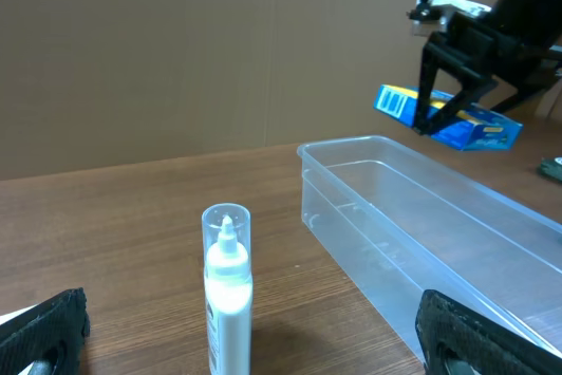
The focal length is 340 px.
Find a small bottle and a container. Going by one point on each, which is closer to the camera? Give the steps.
Small bottle: pixel (236, 257), depth ~ 19.4 cm
Container: pixel (418, 214), depth ~ 40.3 cm
Depths: 19.4 < 40.3
Closer to the camera: small bottle
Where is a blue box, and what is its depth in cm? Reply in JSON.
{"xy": [484, 131], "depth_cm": 30.3}
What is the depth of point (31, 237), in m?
0.411
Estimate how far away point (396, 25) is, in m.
0.651
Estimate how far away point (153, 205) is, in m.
0.480
